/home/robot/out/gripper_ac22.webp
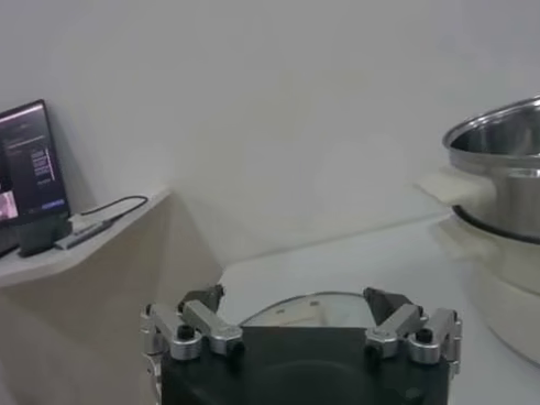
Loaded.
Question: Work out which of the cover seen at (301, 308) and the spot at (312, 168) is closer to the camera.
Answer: cover seen at (301, 308)

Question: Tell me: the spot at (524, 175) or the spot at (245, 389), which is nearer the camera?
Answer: spot at (245, 389)

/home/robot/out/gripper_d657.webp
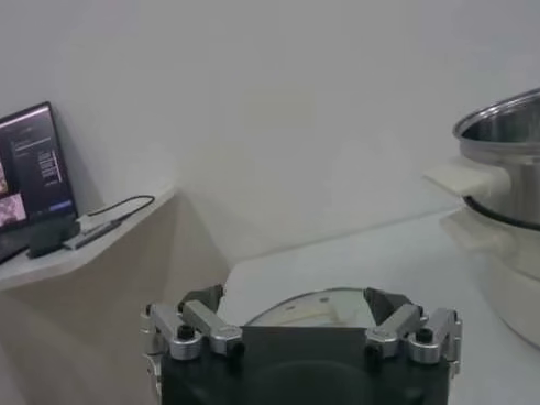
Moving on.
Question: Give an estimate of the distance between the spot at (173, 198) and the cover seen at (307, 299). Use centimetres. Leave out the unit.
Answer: 39.4

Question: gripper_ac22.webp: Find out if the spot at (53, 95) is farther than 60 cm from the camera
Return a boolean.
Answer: true

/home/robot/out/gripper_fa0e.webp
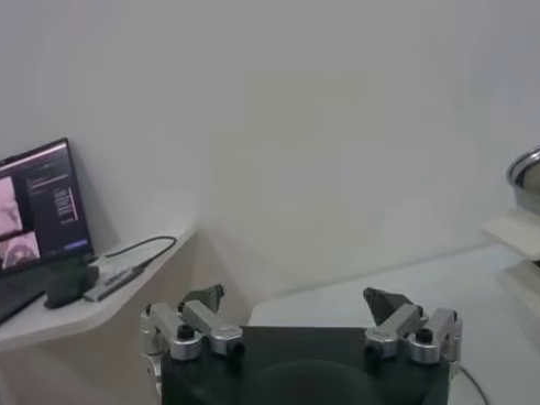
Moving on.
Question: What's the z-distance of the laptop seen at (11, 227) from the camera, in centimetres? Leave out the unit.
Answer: 77.1

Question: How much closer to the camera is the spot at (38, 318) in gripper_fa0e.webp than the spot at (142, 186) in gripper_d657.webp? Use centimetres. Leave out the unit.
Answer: 30.8

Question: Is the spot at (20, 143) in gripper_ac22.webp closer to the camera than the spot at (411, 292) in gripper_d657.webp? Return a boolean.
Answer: false

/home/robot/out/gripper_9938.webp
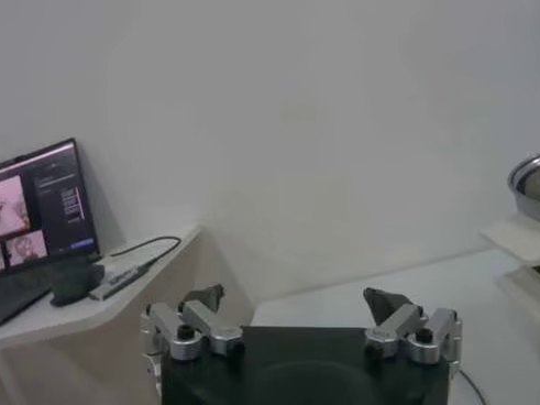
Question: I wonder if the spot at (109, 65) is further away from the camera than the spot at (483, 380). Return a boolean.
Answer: true

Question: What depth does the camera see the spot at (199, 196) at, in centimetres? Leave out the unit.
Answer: 75.2

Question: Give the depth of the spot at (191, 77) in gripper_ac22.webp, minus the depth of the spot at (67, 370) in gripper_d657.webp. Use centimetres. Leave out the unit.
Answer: -26.2

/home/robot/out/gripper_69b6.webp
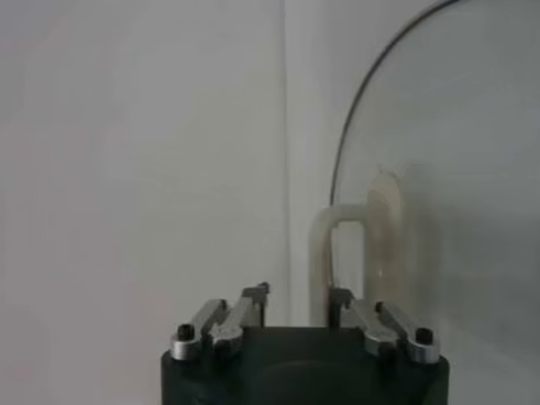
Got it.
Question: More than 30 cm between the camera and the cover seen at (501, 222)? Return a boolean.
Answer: false

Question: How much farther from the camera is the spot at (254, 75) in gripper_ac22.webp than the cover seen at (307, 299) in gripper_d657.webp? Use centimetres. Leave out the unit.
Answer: 14.7

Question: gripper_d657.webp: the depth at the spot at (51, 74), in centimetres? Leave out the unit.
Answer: 75.8

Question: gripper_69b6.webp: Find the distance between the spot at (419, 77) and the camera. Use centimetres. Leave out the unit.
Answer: 20.5

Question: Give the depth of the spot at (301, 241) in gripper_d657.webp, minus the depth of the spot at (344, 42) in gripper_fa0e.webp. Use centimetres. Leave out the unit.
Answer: 14.0

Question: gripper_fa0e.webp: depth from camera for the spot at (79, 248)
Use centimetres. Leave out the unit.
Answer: 74.4

